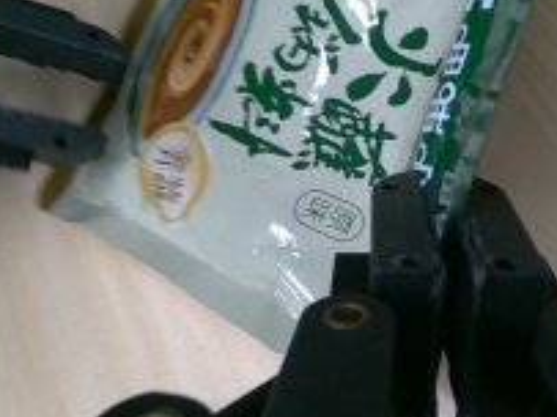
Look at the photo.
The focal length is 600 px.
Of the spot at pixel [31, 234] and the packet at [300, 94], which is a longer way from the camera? The farther one is the spot at pixel [31, 234].
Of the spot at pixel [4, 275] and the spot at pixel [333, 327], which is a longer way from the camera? The farther one is the spot at pixel [4, 275].
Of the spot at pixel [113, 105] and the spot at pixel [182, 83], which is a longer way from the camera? The farther one is the spot at pixel [113, 105].
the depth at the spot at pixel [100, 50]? I'd say 18.8 centimetres.
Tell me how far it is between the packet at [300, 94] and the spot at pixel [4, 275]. ~13.2 centimetres
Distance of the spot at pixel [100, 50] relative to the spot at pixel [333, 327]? Estimated: 14.7 centimetres.
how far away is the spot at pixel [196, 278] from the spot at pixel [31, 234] Around 8.0 centimetres.
